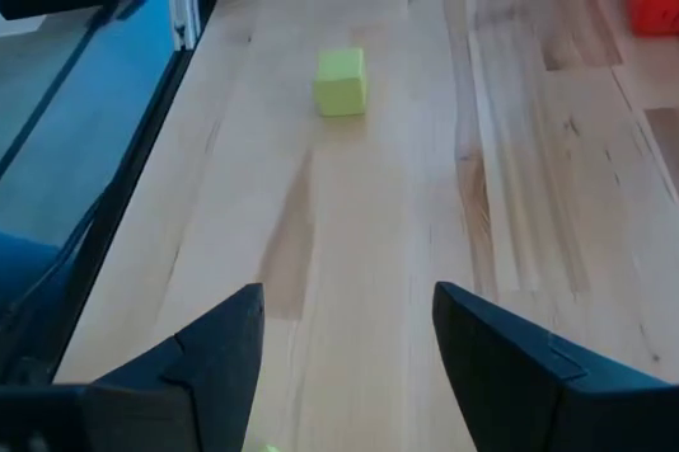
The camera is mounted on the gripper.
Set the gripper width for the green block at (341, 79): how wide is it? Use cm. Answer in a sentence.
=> In reality, the green block at (341, 79) is 3.1 cm wide.
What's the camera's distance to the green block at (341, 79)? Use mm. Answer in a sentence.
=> The distance from the camera to the green block at (341, 79) is 252 mm.
